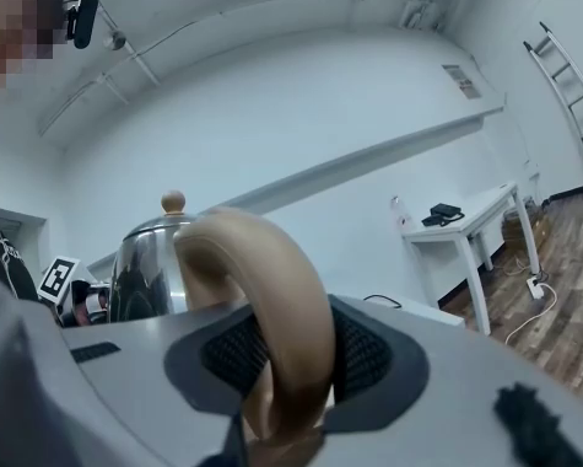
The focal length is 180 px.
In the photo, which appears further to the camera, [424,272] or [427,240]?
[424,272]

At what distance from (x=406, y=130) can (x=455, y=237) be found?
3.170 feet

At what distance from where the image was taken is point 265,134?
4.017 feet

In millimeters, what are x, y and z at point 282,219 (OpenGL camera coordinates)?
(-63, 101, -1337)

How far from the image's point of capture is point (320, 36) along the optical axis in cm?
126.9

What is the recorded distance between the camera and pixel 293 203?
1.34 metres

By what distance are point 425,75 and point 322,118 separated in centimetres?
139.8

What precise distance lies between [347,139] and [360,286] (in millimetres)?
1096

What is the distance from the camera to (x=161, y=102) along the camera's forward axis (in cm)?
126.6

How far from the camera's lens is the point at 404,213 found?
1.24 m

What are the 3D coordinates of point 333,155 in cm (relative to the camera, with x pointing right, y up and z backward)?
(29.5, 54.5, -120.3)

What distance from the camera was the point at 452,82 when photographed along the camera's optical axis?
121.9 centimetres

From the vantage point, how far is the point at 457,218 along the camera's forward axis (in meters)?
0.90

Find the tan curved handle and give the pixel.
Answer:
(273,293)

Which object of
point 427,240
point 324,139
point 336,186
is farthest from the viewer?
point 336,186

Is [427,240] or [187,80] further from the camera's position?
[187,80]

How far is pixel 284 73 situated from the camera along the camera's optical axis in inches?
49.25

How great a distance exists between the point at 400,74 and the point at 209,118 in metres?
1.87
